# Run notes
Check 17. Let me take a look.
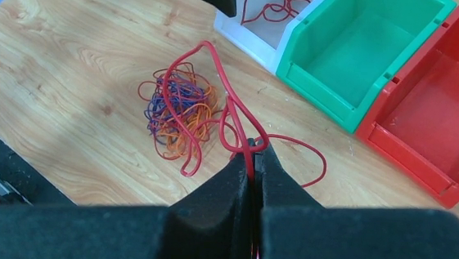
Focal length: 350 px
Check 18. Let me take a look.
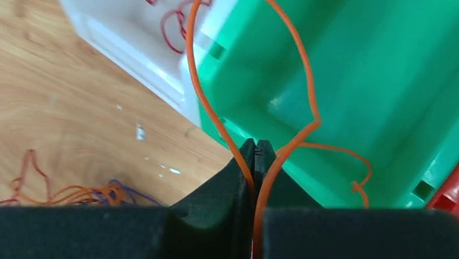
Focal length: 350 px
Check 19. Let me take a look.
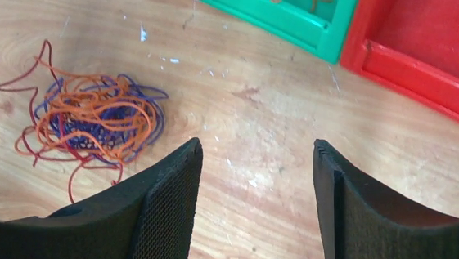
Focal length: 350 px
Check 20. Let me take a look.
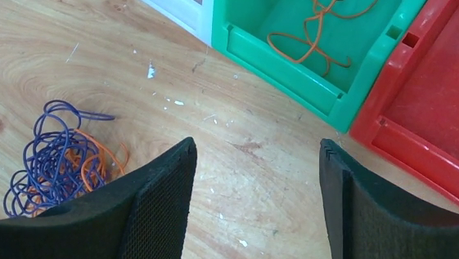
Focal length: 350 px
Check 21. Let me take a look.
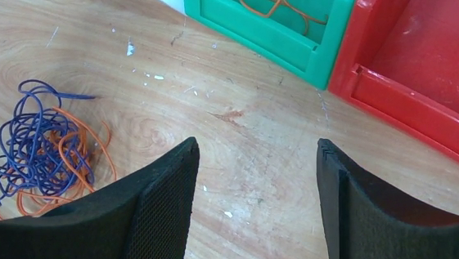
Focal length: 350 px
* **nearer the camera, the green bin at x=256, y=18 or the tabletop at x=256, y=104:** the green bin
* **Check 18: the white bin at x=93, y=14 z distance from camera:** 24.8 centimetres
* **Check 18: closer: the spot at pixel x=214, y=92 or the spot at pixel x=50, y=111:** the spot at pixel x=214, y=92
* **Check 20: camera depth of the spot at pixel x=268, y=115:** 27.7 centimetres
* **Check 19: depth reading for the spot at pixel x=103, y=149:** 29.5 centimetres
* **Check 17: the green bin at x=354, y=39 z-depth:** 45.1 centimetres
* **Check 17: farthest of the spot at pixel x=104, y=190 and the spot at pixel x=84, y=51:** the spot at pixel x=84, y=51
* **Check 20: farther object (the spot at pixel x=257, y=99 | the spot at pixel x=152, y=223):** the spot at pixel x=257, y=99
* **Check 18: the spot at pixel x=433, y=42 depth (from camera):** 19.6 centimetres
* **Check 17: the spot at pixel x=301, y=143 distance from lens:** 42.0 centimetres
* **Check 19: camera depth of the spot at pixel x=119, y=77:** 33.3 centimetres
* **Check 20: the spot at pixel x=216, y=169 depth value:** 28.6 centimetres
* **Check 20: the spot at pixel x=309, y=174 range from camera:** 25.9 centimetres
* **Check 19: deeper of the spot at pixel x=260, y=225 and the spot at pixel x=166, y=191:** the spot at pixel x=260, y=225
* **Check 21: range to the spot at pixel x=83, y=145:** 30.2 centimetres
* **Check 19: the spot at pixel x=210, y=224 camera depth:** 29.5 centimetres
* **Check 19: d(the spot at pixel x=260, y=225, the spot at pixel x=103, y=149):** 13.8 centimetres
